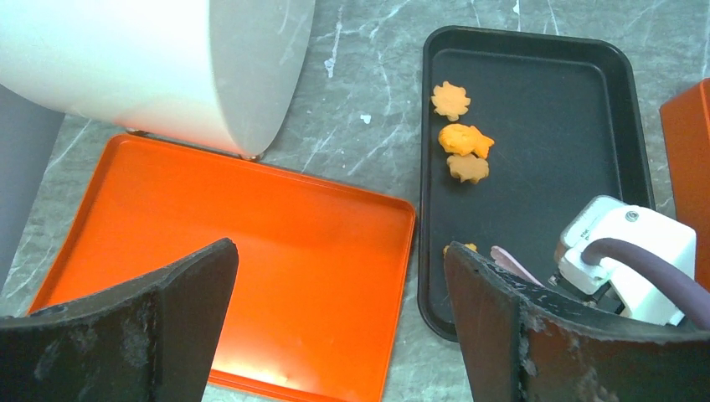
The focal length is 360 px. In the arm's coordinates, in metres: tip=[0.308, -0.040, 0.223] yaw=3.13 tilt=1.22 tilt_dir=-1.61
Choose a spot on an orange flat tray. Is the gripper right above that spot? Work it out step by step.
Orange flat tray: pixel (276, 251)
Spot straight below the gripper: (331, 291)
Error right in the image ≈ -0.054 m
Error up in the image ≈ 0.036 m
Image right, in the arm's axes = (cos(yaw), sin(yaw)) = (cos(3.13), sin(3.13)) = (-1.000, 0.012)
Image up, in the arm's axes = (-sin(yaw), cos(yaw)) = (-0.012, -1.000)
Move = error right × image right + error up × image up = -0.054 × (-1.000, 0.012) + 0.036 × (-0.012, -1.000) = (0.054, -0.037) m
Goal = tip + move = (0.308, -0.040) + (0.054, -0.037) = (0.362, -0.077) m
Length of the move = √(0.054² + (-0.037)²) = 0.065 m
Lined up (within 0.02 m)? 0.065 ≥ 0.02, so no
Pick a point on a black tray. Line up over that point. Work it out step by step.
Black tray: pixel (544, 109)
Spot straight below the gripper: (331, 291)
Error right in the image ≈ 0.240 m
Error up in the image ≈ 0.209 m
Image right, in the arm's axes = (cos(yaw), sin(yaw)) = (cos(3.13), sin(3.13)) = (-1.000, 0.012)
Image up, in the arm's axes = (-sin(yaw), cos(yaw)) = (-0.012, -1.000)
Move = error right × image right + error up × image up = 0.240 × (-1.000, 0.012) + 0.209 × (-0.012, -1.000) = (-0.243, -0.206) m
Goal = tip + move = (0.308, -0.040) + (-0.243, -0.206) = (0.065, -0.246) m
Length of the move = √((-0.243)² + (-0.206)²) = 0.319 m
Lined up before moving (within 0.02 m)? 0.319 ≥ 0.02, so no
